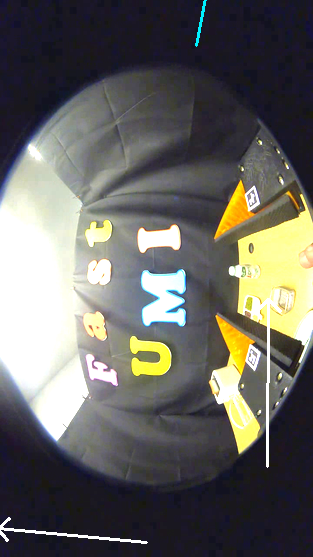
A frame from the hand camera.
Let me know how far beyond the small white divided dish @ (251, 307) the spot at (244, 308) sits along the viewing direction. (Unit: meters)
0.081 meters
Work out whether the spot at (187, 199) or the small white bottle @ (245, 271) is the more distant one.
The spot at (187, 199)
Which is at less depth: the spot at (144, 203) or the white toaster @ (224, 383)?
The white toaster @ (224, 383)
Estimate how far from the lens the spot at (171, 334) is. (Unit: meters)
0.811 meters
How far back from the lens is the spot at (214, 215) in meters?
0.819 meters
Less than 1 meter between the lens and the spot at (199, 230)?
Yes
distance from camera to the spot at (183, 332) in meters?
0.806 meters
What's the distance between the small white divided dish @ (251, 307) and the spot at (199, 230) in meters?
0.567 meters
